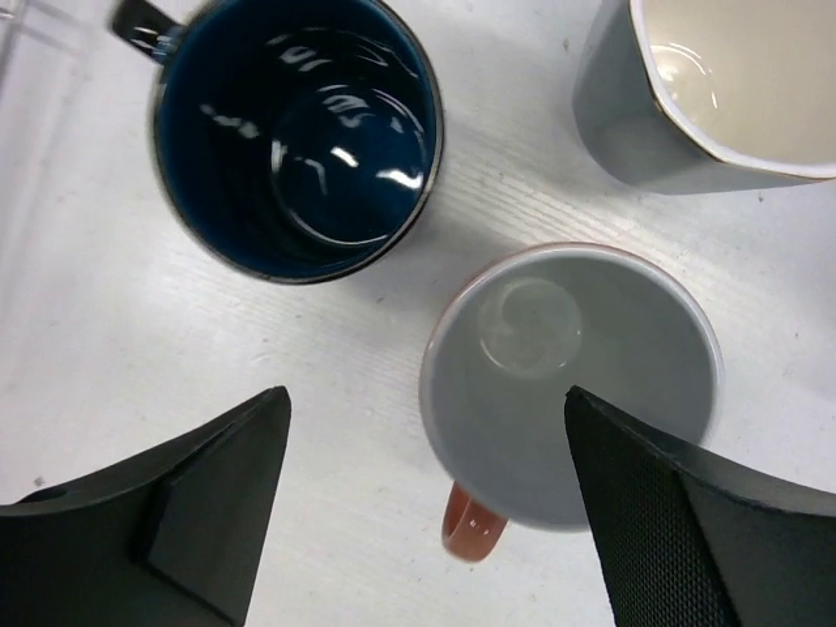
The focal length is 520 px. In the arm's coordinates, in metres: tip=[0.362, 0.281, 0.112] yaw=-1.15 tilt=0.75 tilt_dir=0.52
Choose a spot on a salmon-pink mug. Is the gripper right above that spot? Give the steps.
Salmon-pink mug: pixel (529, 405)
Where the gripper would land: (423, 383)
Gap right in the image ~ 0.039 m
Gap up in the image ~ -0.032 m
Image right, in the arm's axes = (cos(yaw), sin(yaw)) = (cos(-1.15), sin(-1.15)) = (0.408, -0.913)
Image up, in the arm's axes = (-sin(yaw), cos(yaw)) = (0.913, 0.408)
Move = gap right * image right + gap up * image up = 0.039 * (0.408, -0.913) + (-0.032) * (0.913, 0.408) = (-0.013, -0.049) m
Target = tip + move = (0.362, 0.281) + (-0.013, -0.049) = (0.349, 0.232) m
Length of the move = sqrt((-0.013)**2 + (-0.049)**2) = 0.051 m
Lined up (within 0.02 m)? 0.051 >= 0.02, so no
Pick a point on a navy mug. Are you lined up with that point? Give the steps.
Navy mug: pixel (298, 131)
Where the gripper would land: (423, 383)
Gap right in the image ~ -0.063 m
Gap up in the image ~ 0.091 m
Image right, in the arm's axes = (cos(yaw), sin(yaw)) = (cos(-1.15), sin(-1.15)) = (0.408, -0.913)
Image up, in the arm's axes = (-sin(yaw), cos(yaw)) = (0.913, 0.408)
Move = gap right * image right + gap up * image up = -0.063 * (0.408, -0.913) + 0.091 * (0.913, 0.408) = (0.057, 0.095) m
Target = tip + move = (0.362, 0.281) + (0.057, 0.095) = (0.419, 0.376) m
Length of the move = sqrt(0.057**2 + 0.095**2) = 0.111 m
Lined up (within 0.02 m)? 0.111 >= 0.02, so no
